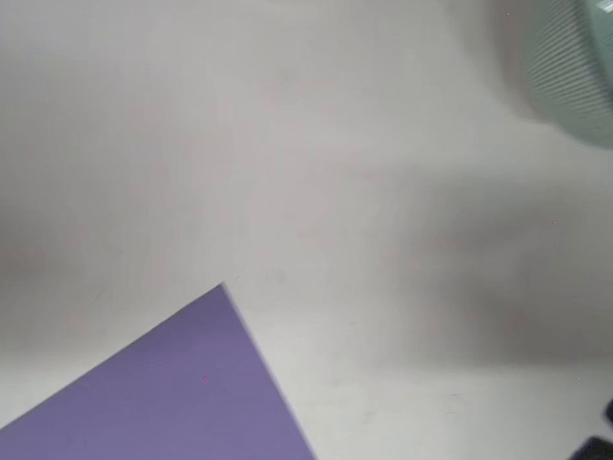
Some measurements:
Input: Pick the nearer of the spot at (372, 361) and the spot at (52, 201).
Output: the spot at (52, 201)
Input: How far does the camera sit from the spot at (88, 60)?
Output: around 17.9 cm
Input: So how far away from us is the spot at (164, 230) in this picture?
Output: around 18.3 cm
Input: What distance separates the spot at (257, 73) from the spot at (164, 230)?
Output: around 8.7 cm
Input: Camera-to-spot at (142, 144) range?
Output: around 18.5 cm
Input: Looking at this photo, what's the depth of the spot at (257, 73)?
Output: around 22.0 cm
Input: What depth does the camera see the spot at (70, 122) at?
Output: around 17.1 cm
